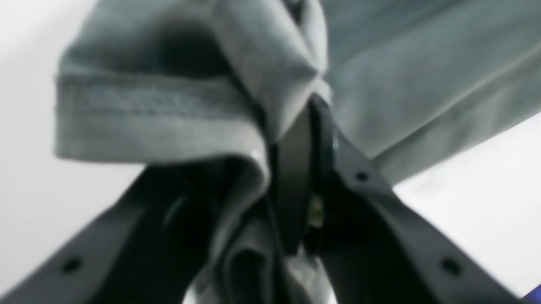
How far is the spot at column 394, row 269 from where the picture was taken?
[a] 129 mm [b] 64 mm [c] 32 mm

[b]

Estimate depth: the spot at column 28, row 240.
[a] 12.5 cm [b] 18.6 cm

[b]

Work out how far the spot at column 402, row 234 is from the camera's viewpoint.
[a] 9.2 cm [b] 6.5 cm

[b]

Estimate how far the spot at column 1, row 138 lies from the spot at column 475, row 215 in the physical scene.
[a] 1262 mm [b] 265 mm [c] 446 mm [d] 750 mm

[b]

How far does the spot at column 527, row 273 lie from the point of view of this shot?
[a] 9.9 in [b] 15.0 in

[a]

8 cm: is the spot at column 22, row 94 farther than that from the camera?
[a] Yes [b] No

[a]

